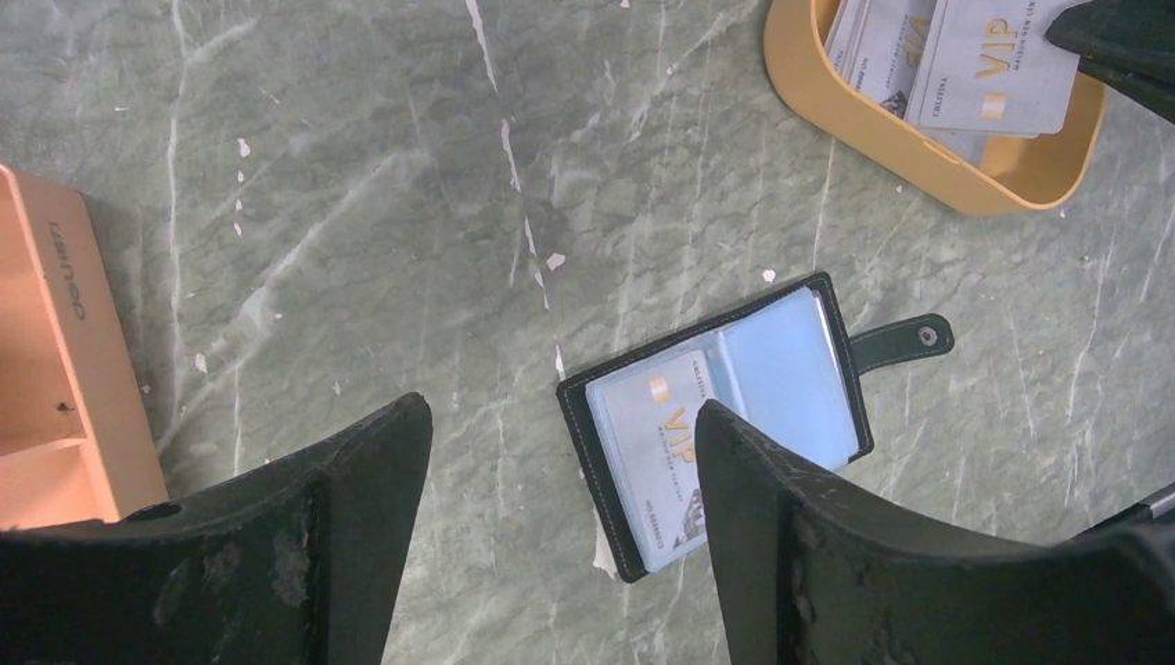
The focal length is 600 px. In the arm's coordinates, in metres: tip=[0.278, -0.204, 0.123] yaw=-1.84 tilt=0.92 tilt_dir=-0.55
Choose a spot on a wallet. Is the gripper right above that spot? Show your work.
Wallet: at (769, 359)
Going straight down, the gripper lands at: (479, 371)
Offset right in the image ~ 0.140 m
Offset up in the image ~ 0.005 m
Image right, in the arm's axes = (cos(yaw), sin(yaw)) = (cos(-1.84), sin(-1.84)) = (-0.266, -0.964)
Image up, in the arm's axes = (-sin(yaw), cos(yaw)) = (0.964, -0.266)
Move = offset right * image right + offset up * image up = 0.140 * (-0.266, -0.964) + 0.005 * (0.964, -0.266) = (-0.032, -0.136) m
Goal = tip + move = (0.278, -0.204) + (-0.032, -0.136) = (0.246, -0.340) m
Length of the move = sqrt((-0.032)**2 + (-0.136)**2) = 0.140 m
Lined up (within 0.02 m)? 0.140 >= 0.02, so no
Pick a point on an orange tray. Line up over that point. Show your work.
Orange tray: at (50, 485)
Going straight down, the gripper lands at: (479, 371)
Offset right in the image ~ -0.147 m
Offset up in the image ~ -0.036 m
Image right, in the arm's axes = (cos(yaw), sin(yaw)) = (cos(-1.84), sin(-1.84)) = (-0.266, -0.964)
Image up, in the arm's axes = (-sin(yaw), cos(yaw)) = (0.964, -0.266)
Move = offset right * image right + offset up * image up = -0.147 * (-0.266, -0.964) + (-0.036) * (0.964, -0.266) = (0.004, 0.151) m
Goal = tip + move = (0.278, -0.204) + (0.004, 0.151) = (0.282, -0.053) m
Length of the move = sqrt(0.004**2 + 0.151**2) = 0.151 m
Already lined up (within 0.02 m)? 0.151 >= 0.02, so no
